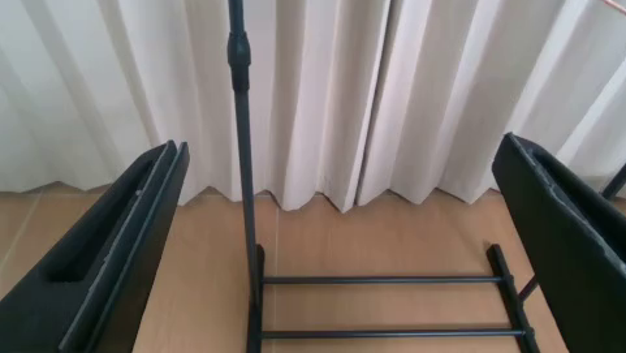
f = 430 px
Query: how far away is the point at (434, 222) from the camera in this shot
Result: Its depth is about 147.8 centimetres.
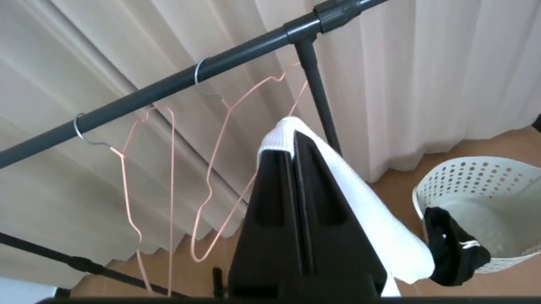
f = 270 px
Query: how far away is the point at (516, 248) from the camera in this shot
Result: Its depth is about 102.0 centimetres.
